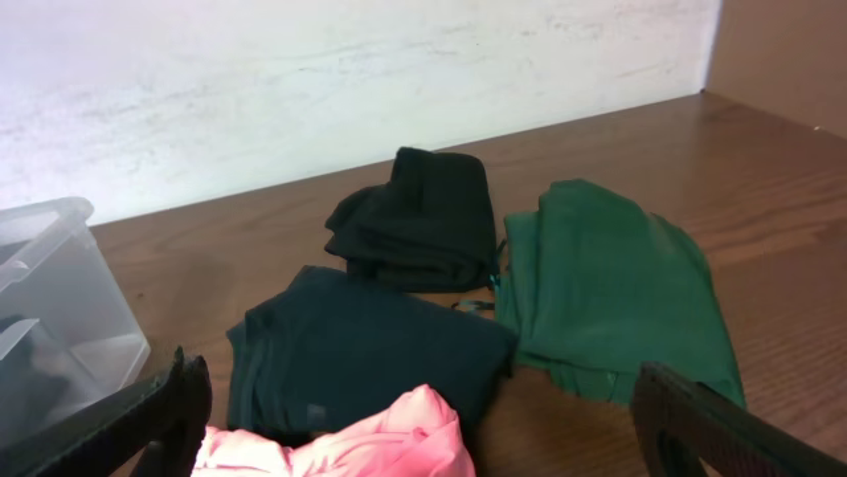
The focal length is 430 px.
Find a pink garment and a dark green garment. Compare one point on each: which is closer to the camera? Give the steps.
Pink garment: at (401, 443), depth ≈ 20.6 cm
Dark green garment: at (606, 304), depth ≈ 26.3 cm
Comparison: 20.6 < 26.3
Closer: pink garment
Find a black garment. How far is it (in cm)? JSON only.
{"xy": [413, 239], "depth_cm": 34.3}
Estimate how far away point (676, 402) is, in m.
0.078
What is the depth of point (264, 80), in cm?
54.8
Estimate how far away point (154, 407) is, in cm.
7.7
